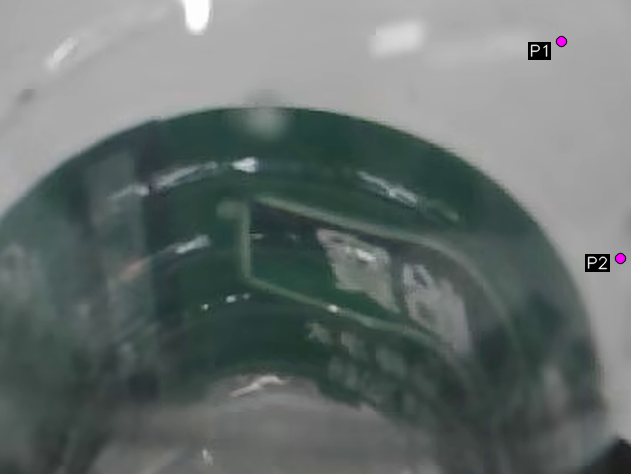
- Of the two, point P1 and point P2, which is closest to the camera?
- Point P2.
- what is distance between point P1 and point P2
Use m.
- 0.102 metres.
